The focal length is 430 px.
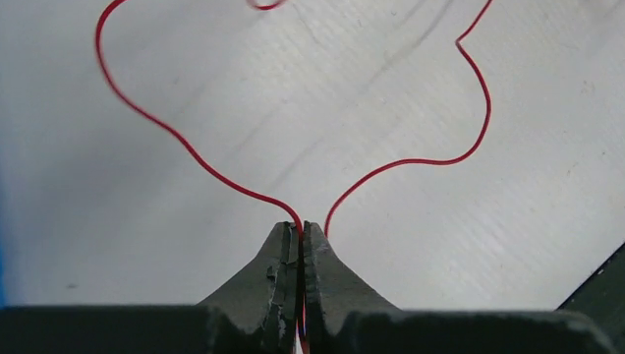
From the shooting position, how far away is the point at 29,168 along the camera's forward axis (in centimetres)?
22.3

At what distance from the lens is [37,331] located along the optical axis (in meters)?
0.032

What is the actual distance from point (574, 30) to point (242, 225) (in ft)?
0.762

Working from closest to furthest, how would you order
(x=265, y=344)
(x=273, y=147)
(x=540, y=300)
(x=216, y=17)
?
(x=265, y=344), (x=216, y=17), (x=273, y=147), (x=540, y=300)

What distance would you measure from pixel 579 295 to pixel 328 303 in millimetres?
309

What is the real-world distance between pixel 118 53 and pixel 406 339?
227 millimetres

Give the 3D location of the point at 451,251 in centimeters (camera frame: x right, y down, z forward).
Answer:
(9.2, 4.9, 28.2)

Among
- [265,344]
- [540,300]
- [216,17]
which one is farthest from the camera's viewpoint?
[540,300]

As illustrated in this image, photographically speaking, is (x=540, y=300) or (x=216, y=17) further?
(x=540, y=300)

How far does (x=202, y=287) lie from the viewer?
25.7 centimetres

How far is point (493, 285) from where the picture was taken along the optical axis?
0.968 feet

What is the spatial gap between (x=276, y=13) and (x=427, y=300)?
20.6cm

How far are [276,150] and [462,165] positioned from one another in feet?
0.382

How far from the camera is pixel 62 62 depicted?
0.700 ft

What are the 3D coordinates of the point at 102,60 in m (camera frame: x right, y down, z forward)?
(-0.108, -0.060, 0.217)

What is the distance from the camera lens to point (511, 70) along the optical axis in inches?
10.14

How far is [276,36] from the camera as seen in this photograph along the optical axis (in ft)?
0.752

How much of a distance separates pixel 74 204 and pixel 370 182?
16.9cm

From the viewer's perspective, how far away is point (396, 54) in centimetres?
24.3

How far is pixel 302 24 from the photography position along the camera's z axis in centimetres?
23.0

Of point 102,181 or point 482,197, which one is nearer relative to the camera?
point 102,181

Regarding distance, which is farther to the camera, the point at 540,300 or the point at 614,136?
the point at 540,300

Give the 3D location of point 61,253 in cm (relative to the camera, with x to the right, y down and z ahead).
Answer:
(-14.2, 4.3, 23.7)
